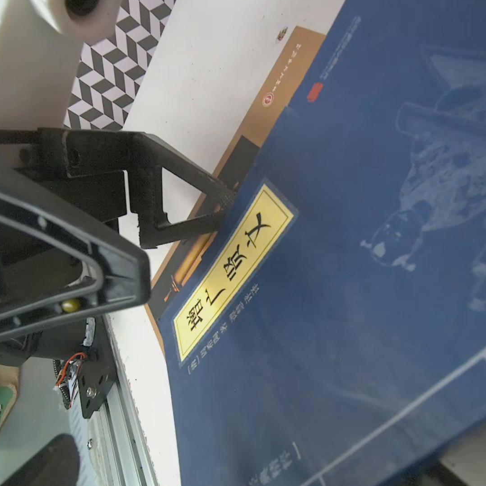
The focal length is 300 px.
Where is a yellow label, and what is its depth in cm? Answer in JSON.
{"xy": [266, 220], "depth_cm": 13.8}
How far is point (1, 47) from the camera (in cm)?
11.5
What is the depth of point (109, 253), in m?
0.089
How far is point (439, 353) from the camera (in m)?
0.069
